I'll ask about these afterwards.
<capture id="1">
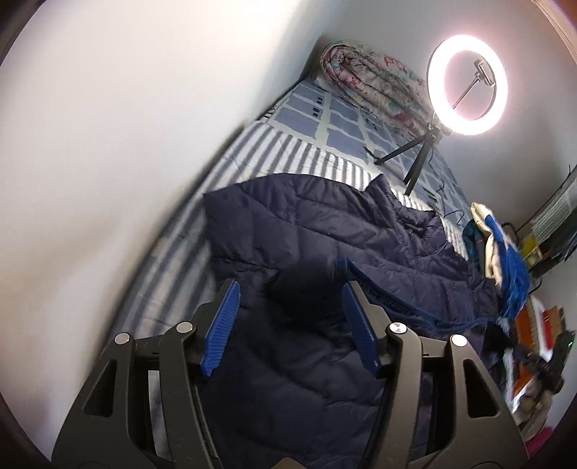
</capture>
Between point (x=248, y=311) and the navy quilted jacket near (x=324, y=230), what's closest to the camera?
point (x=248, y=311)
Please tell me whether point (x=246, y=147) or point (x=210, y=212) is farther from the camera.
point (x=246, y=147)
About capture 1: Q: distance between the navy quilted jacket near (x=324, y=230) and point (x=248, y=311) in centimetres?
14.8 cm
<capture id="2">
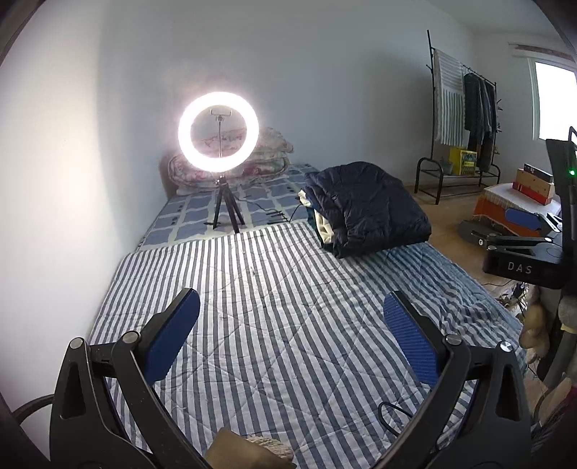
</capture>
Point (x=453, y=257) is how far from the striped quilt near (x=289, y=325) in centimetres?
110.0 cm
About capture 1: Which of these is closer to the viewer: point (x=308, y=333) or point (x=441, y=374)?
point (x=441, y=374)
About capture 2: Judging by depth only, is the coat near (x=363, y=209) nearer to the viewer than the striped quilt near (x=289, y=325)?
no
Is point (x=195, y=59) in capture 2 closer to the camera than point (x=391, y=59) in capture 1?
no
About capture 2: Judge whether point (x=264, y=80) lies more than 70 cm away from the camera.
yes
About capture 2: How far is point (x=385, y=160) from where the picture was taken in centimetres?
190.4 cm
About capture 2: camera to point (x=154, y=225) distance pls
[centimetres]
86.8 cm
